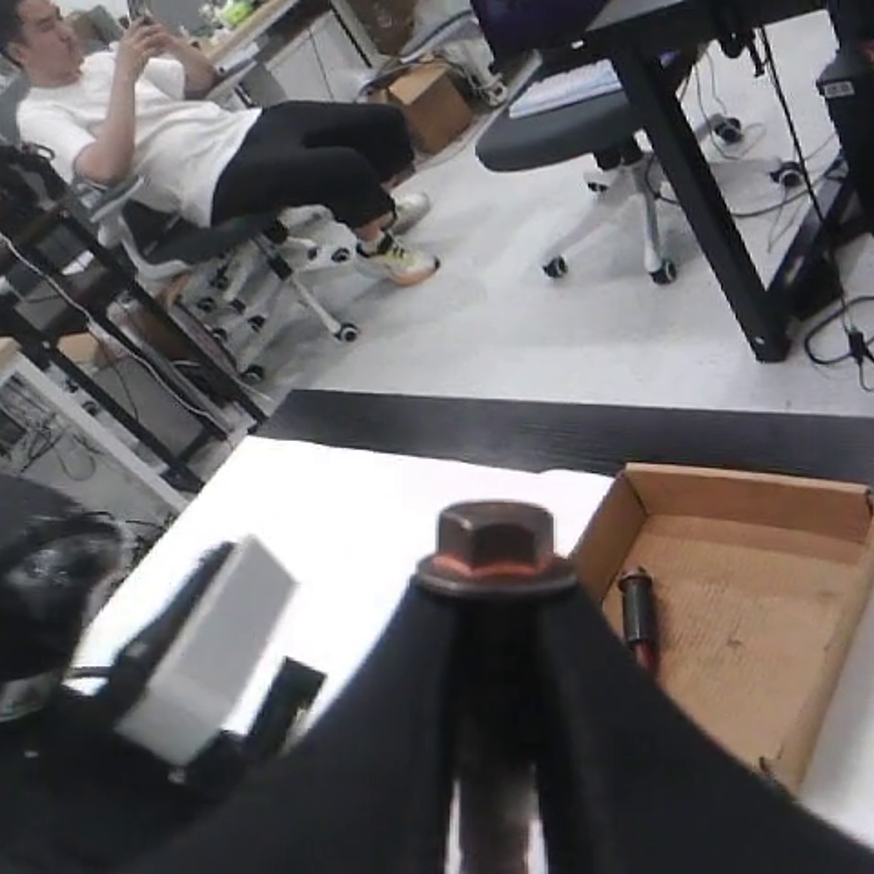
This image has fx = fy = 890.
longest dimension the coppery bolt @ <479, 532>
14mm
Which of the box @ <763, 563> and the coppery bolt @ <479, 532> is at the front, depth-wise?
the coppery bolt
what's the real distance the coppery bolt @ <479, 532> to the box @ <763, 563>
437mm
